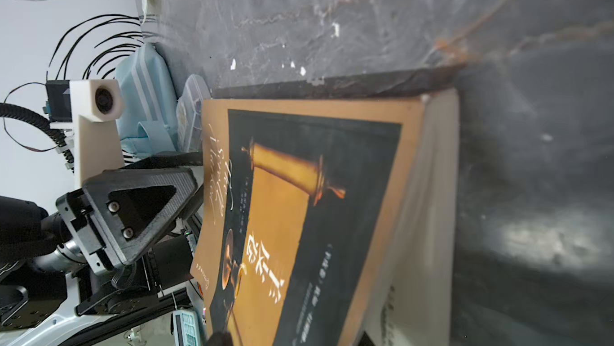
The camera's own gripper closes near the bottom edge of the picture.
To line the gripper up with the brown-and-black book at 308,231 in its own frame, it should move 1 cm to the right and 2 cm up.
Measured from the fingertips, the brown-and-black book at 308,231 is 3 cm away.
